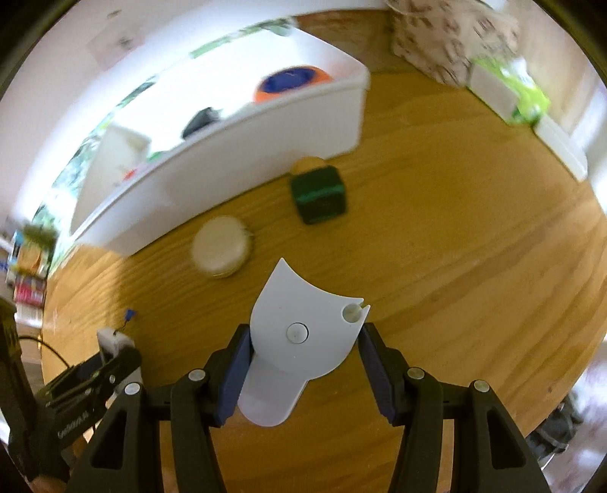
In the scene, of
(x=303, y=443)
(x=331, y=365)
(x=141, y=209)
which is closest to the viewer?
(x=331, y=365)

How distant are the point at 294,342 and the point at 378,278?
0.295 ft

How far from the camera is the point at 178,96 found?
0.245m

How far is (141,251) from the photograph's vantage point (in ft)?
0.719

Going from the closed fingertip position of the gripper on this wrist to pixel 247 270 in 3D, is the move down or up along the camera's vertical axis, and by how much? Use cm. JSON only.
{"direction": "up", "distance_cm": 3.4}

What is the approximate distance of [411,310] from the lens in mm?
156

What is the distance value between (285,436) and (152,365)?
14.3 centimetres

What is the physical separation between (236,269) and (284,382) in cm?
10.7

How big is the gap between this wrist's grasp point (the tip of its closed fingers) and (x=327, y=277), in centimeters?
5.5

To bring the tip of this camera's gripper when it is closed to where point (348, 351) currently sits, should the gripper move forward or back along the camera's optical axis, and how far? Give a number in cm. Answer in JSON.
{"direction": "back", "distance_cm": 2.9}

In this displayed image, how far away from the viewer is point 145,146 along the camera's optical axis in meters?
0.286

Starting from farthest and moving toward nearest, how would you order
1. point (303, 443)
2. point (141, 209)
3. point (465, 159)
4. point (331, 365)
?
point (465, 159) → point (141, 209) → point (303, 443) → point (331, 365)

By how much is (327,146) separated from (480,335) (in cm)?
20.1

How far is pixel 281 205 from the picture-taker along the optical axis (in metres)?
0.199

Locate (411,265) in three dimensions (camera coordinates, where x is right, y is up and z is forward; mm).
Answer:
(79, 2, 165)

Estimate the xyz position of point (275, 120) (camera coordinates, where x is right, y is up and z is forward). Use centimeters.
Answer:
(-2.2, 10.3, 13.9)

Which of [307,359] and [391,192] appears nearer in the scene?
[307,359]

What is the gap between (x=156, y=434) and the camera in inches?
2.09

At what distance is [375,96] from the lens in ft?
0.748

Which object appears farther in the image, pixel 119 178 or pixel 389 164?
pixel 119 178

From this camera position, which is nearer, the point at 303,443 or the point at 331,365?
the point at 331,365

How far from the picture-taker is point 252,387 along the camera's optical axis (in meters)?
0.099

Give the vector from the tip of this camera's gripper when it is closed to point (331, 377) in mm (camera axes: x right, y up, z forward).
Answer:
(16, -41, 23)

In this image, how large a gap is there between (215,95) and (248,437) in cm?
43.6

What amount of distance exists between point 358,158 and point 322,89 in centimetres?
8.8

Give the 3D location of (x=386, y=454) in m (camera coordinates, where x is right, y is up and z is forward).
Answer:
(0.059, -0.139, 0.125)

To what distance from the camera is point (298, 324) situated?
4.14 inches
